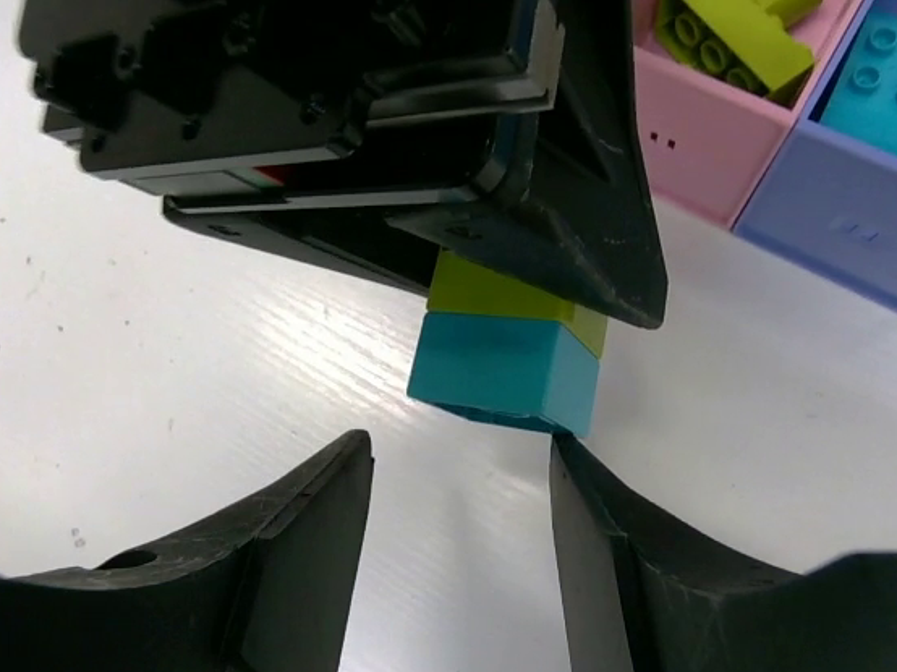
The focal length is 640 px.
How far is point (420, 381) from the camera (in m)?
0.14
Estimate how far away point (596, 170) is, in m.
0.11
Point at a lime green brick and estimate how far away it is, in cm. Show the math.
Location: (465, 287)
Edges: (432, 280), (606, 327)
Size in the image = sqrt((606 - 432)^2 + (327 - 280)^2) = 180 px
Physical size ≈ 4.1 cm
Distance from the camera = focal length * physical size / size in the image = 640 * 4.1 / 180 = 14.6 cm
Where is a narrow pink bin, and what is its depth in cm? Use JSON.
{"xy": [711, 136], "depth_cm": 20.9}
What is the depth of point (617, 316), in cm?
13.5
